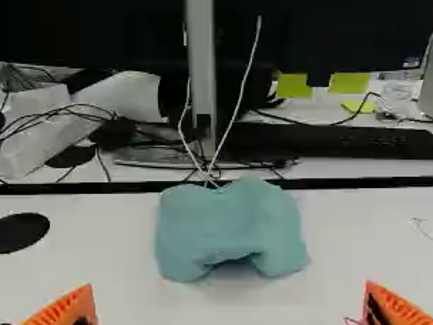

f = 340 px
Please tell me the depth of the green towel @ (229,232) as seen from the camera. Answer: Approx. 16.4 in.
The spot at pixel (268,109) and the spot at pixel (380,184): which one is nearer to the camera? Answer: The spot at pixel (380,184).
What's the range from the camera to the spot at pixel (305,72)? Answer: Approx. 25.2 in.
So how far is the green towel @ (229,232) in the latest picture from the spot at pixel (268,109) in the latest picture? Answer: Approx. 21.3 in.
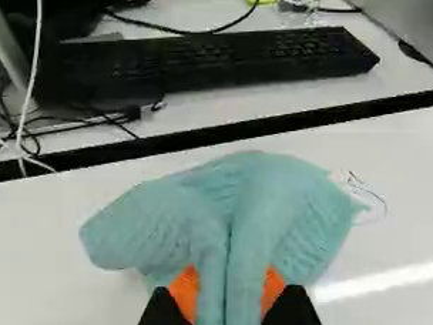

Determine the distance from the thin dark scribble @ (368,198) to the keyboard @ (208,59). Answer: Approx. 10.5 in.
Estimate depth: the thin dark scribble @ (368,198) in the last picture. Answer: Approx. 13.4 in.
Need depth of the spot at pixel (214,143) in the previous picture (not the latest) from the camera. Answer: Approx. 24.3 in.
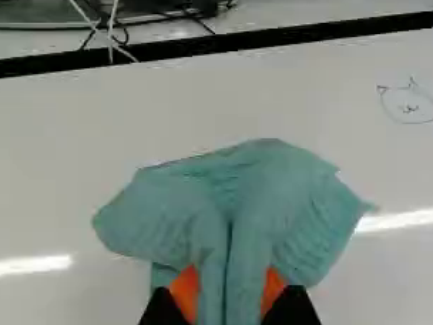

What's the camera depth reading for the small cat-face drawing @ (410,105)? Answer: Approx. 15.3 in.
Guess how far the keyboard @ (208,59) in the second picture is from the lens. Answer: Approx. 18.4 in.
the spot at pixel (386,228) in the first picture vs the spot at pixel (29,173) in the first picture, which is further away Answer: The spot at pixel (29,173) in the first picture.
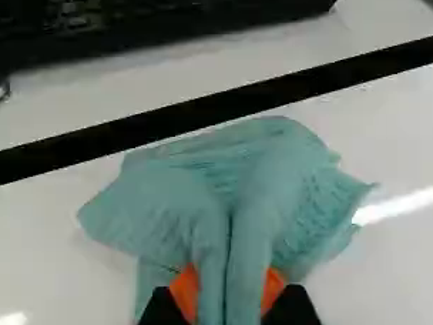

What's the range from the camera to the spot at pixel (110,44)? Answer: Approx. 11.6 in.
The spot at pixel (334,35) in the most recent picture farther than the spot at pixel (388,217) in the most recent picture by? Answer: Approx. 3.9 in.
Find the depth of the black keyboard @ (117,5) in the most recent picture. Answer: Approx. 11.8 in.
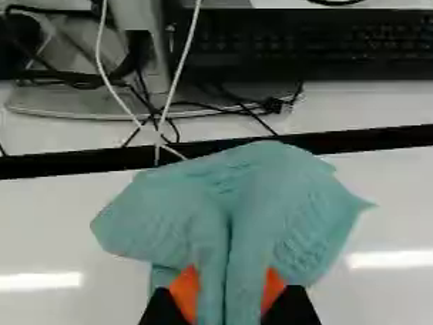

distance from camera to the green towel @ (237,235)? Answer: Approx. 5.4 in.
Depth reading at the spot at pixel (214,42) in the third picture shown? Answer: Approx. 18.1 in.
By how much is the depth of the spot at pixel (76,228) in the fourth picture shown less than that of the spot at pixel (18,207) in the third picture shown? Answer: 4.2 in.
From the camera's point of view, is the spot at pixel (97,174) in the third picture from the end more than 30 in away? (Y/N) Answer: N.
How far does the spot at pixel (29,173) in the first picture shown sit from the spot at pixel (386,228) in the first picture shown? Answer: Approx. 23.0 in.
